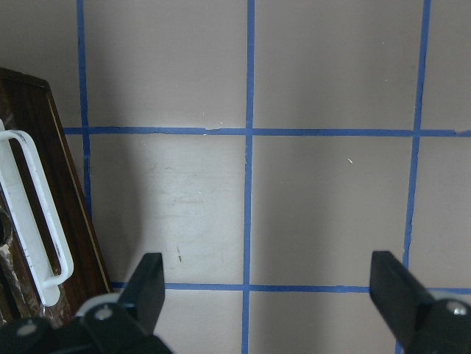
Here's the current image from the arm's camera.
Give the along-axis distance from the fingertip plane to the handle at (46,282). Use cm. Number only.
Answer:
16.3
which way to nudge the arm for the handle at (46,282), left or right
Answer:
left
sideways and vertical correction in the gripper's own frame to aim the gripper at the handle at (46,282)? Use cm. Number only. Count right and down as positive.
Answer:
[-21.0, 10.4]
